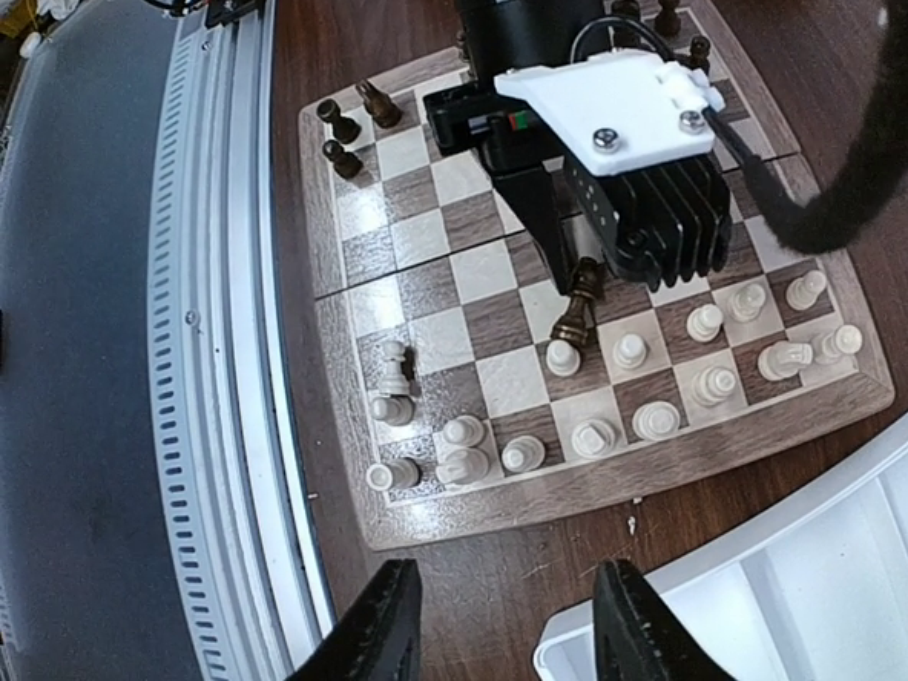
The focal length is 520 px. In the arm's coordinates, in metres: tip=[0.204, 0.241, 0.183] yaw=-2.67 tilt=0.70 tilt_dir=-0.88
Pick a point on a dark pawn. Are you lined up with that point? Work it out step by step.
Dark pawn: at (345, 163)
Going straight down, the gripper lands at: (564, 506)
Error right in the picture ≈ -0.117 m
Error up in the picture ≈ 0.190 m
Picture right, in the arm's axes = (cos(yaw), sin(yaw)) = (cos(-2.67), sin(-2.67)) = (-0.891, -0.454)
Picture up, in the arm's axes = (-sin(yaw), cos(yaw)) = (0.454, -0.891)
Move = error right × picture right + error up × picture up = -0.117 × (-0.891, -0.454) + 0.190 × (0.454, -0.891) = (0.191, -0.116) m
New position = tip + move = (0.204, 0.241) + (0.191, -0.116) = (0.395, 0.125) m
Distance to move = √(0.191² + (-0.116)²) = 0.223 m
Lined up (within 0.02 m)? 0.223 ≥ 0.02, so no
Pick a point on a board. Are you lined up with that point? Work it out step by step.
Board: at (424, 263)
Going straight down, the gripper lands at: (564, 506)
Error right in the picture ≈ -0.069 m
Error up in the picture ≈ 0.126 m
Picture right, in the arm's axes = (cos(yaw), sin(yaw)) = (cos(-2.67), sin(-2.67)) = (-0.891, -0.454)
Picture up, in the arm's axes = (-sin(yaw), cos(yaw)) = (0.454, -0.891)
Move = error right × picture right + error up × picture up = -0.069 × (-0.891, -0.454) + 0.126 × (0.454, -0.891) = (0.119, -0.081) m
New position = tip + move = (0.204, 0.241) + (0.119, -0.081) = (0.323, 0.160) m
Distance to move = √(0.119² + (-0.081)²) = 0.144 m
Lined up (within 0.02 m)? 0.144 ≥ 0.02, so no
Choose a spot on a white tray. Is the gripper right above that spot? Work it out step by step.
White tray: at (853, 580)
Going straight down, the gripper lands at: (564, 506)
Error right in the picture ≈ 0.158 m
Error up in the picture ≈ -0.060 m
Picture right, in the arm's axes = (cos(yaw), sin(yaw)) = (cos(-2.67), sin(-2.67)) = (-0.891, -0.454)
Picture up, in the arm's axes = (-sin(yaw), cos(yaw)) = (0.454, -0.891)
Move = error right × picture right + error up × picture up = 0.158 × (-0.891, -0.454) + (-0.060) × (0.454, -0.891) = (-0.168, -0.018) m
New position = tip + move = (0.204, 0.241) + (-0.168, -0.018) = (0.036, 0.223) m
Distance to move = √((-0.168)² + (-0.018)²) = 0.169 m
Lined up (within 0.02 m)? 0.169 ≥ 0.02, so no
